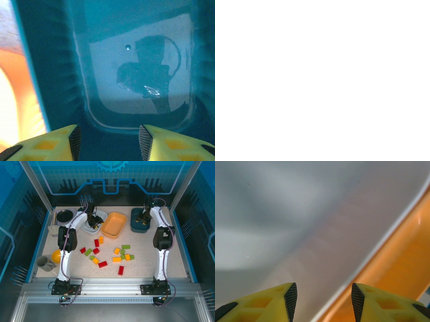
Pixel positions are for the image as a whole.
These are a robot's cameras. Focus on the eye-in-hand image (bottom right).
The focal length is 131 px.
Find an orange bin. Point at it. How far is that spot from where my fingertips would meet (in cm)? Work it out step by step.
Where the fingertips would meet: at (324, 289), depth ≈ 9.3 cm
Orange bin: at (403, 258), depth ≈ 24.0 cm
Ahead = object depth - fingertip depth = 24.0 - 9.3 = 14.7 cm
Right of the fingertips ≈ 14.8 cm
Down from the fingertips ≈ -0.3 cm
Total distance = √(ahead² + right² + down²) = √(14.7² + 14.8² + (-0.3)²) = 20.9 cm
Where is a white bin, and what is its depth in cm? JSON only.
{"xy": [299, 228], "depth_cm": 12.8}
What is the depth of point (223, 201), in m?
0.093
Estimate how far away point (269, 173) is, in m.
0.100
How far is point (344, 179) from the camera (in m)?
0.131
